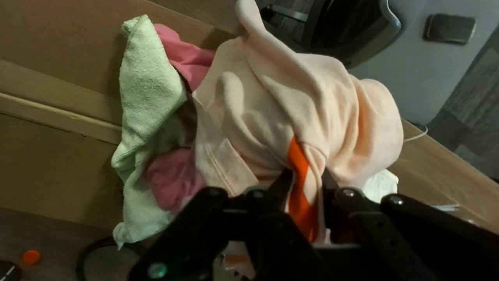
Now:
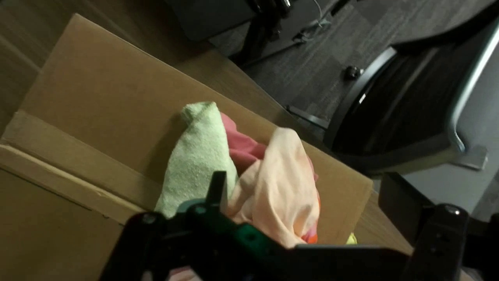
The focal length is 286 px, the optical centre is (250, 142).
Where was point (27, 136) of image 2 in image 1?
out of view
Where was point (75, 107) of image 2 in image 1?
[22, 41]
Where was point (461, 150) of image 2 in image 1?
[397, 24]
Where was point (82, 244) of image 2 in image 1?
[72, 160]
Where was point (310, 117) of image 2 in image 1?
[295, 14]
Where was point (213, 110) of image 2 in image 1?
[144, 23]
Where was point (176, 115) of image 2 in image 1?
[119, 34]
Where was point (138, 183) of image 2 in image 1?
[103, 103]
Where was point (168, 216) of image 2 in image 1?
[132, 127]
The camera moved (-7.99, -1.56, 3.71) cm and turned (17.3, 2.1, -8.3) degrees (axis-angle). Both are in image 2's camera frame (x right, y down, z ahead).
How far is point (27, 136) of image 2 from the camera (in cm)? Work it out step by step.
Same point in image 1: out of view, so can't triangulate
Depth ≈ 34.2 cm
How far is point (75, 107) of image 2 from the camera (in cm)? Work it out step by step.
Same point in image 1: (22, 41)
Lens distortion: small
Without the rotation = (22, 41) rotated by (-17.3, -2.1, 8.3) degrees = (32, 99)
Disparity in x = 32 - 75 = -43 px
Pixels from centre = 32 - 250 = -218 px
Depth = (focal length * move right - pixels from centre * move ahead) / disparity = (286 * (-7.99) - (-218) * 3.71) / (-43) = (-2285.14 - (-808.78)) / (-43) = -1476.36 / (-43) = 34.3 cm
